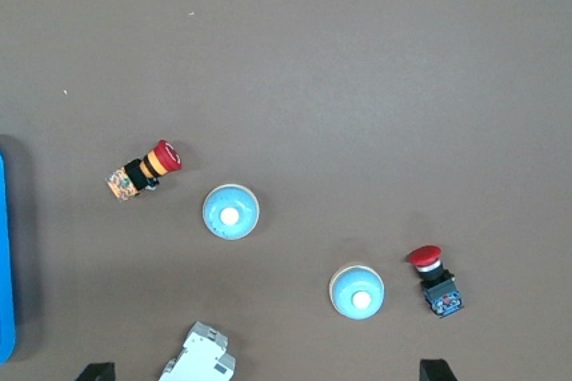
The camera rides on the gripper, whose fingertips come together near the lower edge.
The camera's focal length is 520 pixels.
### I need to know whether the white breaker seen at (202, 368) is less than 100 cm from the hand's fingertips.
Yes

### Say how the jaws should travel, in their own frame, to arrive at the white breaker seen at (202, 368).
Left 9.7 cm, down 19.4 cm and forward 39.4 cm

